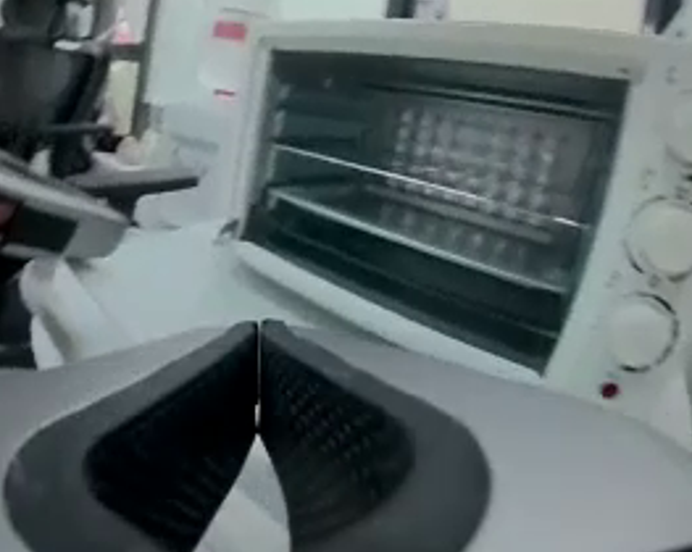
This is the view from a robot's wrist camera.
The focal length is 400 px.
The depth of the spot at pixel (553, 185) exceeds that of the spot at pixel (103, 211) by 27.6 cm.
The camera sees the oven seen at (477, 174) at a depth of 50.2 cm.
The estimated depth of the spot at pixel (582, 140) from the camera is 42.6 cm.
